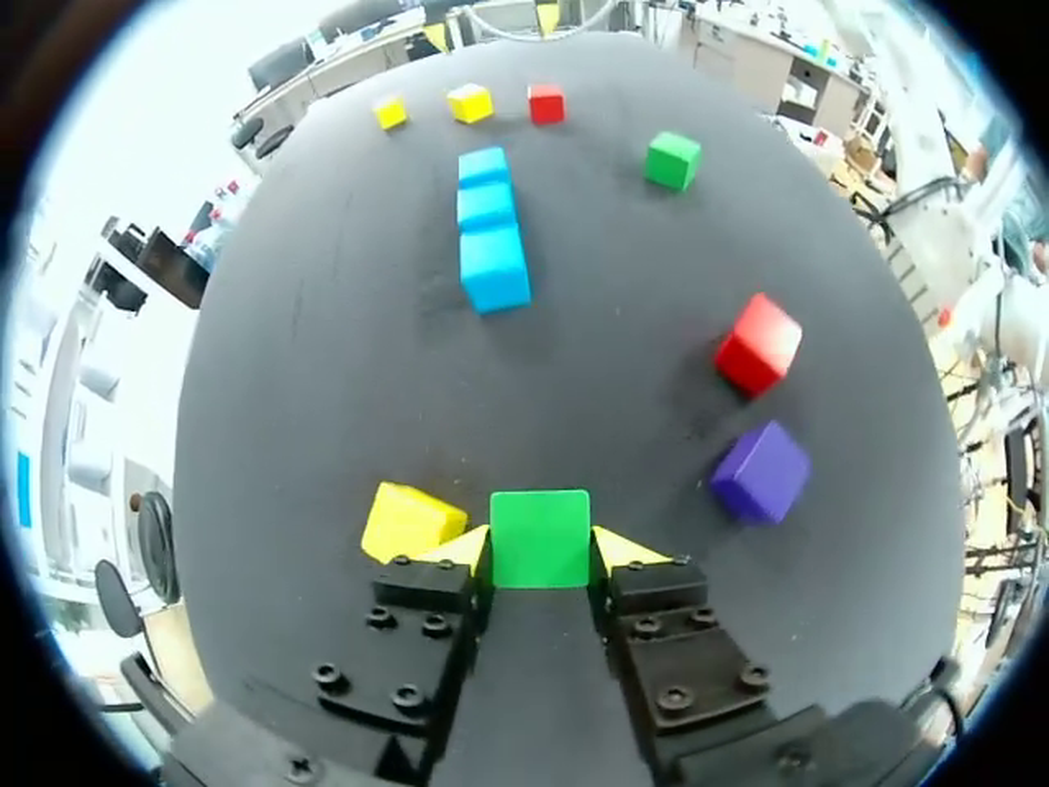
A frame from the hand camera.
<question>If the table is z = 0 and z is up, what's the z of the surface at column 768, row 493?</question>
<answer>roughly 3.1 cm</answer>
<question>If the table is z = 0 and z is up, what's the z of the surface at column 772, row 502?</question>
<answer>roughly 3.0 cm</answer>
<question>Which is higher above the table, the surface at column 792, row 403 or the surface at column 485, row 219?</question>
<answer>the surface at column 485, row 219</answer>
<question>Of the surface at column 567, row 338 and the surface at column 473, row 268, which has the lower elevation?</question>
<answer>the surface at column 567, row 338</answer>
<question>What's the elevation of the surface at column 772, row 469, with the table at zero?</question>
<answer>roughly 3.1 cm</answer>
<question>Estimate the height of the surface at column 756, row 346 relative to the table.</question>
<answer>roughly 3.0 cm</answer>
